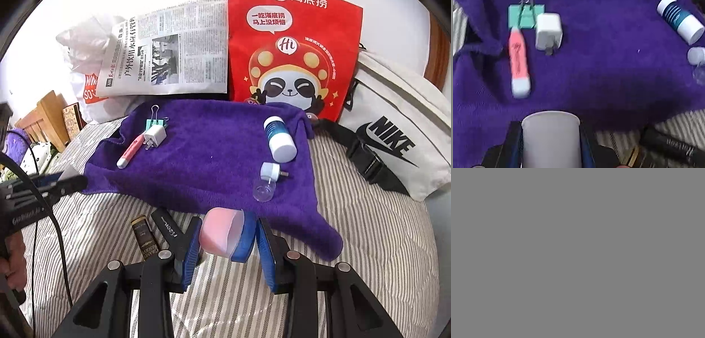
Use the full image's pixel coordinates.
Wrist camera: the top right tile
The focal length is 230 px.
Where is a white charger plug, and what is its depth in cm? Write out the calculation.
Position in the image: (549, 31)
Opposite edges: (549, 13), (549, 53)
Size in pixels = 53 - 13 = 40 px
Actual size: about 4.4 cm
Depth = focal length * actual size / size in pixels = 230 * 4.4 / 40 = 25.3 cm
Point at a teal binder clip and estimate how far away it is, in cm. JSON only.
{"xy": [525, 14], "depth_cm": 26.1}
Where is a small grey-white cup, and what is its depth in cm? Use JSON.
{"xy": [550, 148], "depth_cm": 9.8}
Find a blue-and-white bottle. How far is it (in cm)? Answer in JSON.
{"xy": [681, 19], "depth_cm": 27.9}
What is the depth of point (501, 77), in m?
0.219
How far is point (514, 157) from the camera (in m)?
0.090
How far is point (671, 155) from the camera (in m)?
0.177
